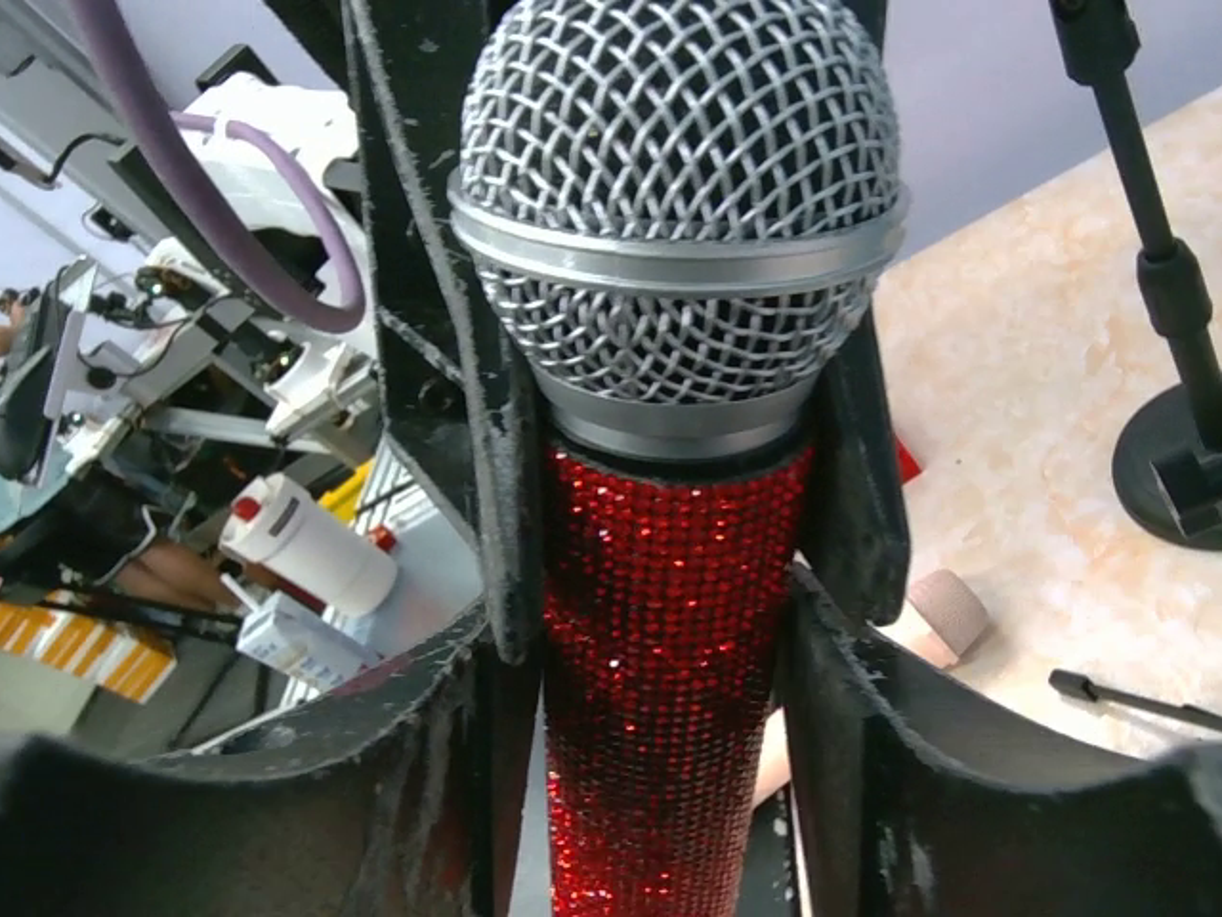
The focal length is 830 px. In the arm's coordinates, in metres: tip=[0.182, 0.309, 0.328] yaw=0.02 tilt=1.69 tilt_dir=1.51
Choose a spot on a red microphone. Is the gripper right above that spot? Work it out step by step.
Red microphone: pixel (678, 201)
Where the gripper would land: below the picture
Gap right in the picture ≈ 0.047 m
Gap up in the picture ≈ -0.024 m (measured in the arm's xy plane; from this camera angle, the point appears above the landing spot)
Picture right, in the arm's axes = (cos(yaw), sin(yaw)) = (cos(0.02), sin(0.02)) = (1.000, 0.020)
Picture up, in the arm's axes = (-sin(yaw), cos(yaw)) = (-0.020, 1.000)
Move = gap right * picture right + gap up * picture up = 0.047 * (1.000, 0.020) + (-0.024) * (-0.020, 1.000) = (0.047, -0.023) m
Target = tip + move = (0.182, 0.309) + (0.047, -0.023) = (0.229, 0.286) m
Distance to move = sqrt(0.047^2 + (-0.023)^2) = 0.052 m
Lined up (within 0.02 m)? 0.052 >= 0.02, so no
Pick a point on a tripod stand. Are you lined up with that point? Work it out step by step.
Tripod stand: pixel (1184, 428)
Where the gripper would land: below the picture
Gap right in the picture ≈ 0.142 m
Gap up in the picture ≈ 0.244 m
Picture right, in the arm's axes = (cos(yaw), sin(yaw)) = (cos(0.02), sin(0.02)) = (1.000, 0.020)
Picture up, in the arm's axes = (-sin(yaw), cos(yaw)) = (-0.020, 1.000)
Move = gap right * picture right + gap up * picture up = 0.142 * (1.000, 0.020) + 0.244 * (-0.020, 1.000) = (0.137, 0.247) m
Target = tip + move = (0.182, 0.309) + (0.137, 0.247) = (0.319, 0.556) m
Distance to move = sqrt(0.137^2 + 0.247^2) = 0.282 m
Lined up (within 0.02 m)? 0.282 >= 0.02, so no
